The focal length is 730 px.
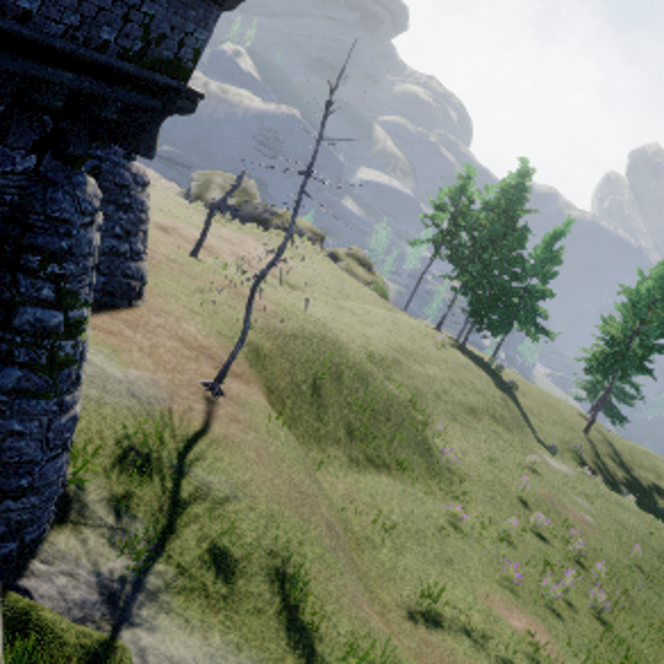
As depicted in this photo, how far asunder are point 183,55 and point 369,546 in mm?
12319

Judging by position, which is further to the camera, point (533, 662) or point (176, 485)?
point (533, 662)

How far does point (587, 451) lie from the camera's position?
44901mm

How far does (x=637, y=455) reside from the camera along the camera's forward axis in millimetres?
48473

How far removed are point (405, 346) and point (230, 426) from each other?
20.4 metres

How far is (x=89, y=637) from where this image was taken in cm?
1029

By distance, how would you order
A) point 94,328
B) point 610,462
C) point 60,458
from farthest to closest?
point 610,462 > point 94,328 > point 60,458

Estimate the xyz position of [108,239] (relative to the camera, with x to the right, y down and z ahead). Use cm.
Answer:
(-558, -248, 1881)

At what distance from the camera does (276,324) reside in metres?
23.9

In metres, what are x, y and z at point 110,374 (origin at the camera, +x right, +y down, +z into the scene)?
(-4.40, 0.68, 15.56)

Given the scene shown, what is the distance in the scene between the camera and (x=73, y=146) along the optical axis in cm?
887

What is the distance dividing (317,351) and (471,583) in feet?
28.9

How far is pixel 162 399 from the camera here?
15821 millimetres

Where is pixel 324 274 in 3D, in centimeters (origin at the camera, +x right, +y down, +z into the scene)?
(-39, -442, 5135)

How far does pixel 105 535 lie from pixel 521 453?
22945 millimetres

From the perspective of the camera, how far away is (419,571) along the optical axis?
17.8m

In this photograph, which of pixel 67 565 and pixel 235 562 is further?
pixel 235 562

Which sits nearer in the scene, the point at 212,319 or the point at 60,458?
the point at 60,458

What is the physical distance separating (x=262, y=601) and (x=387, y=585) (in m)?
4.76

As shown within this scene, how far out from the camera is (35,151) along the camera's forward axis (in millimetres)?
8655

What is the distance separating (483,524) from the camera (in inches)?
852

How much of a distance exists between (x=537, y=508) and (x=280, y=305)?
1151cm

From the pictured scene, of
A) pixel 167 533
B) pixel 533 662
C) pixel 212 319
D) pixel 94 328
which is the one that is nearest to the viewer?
pixel 167 533
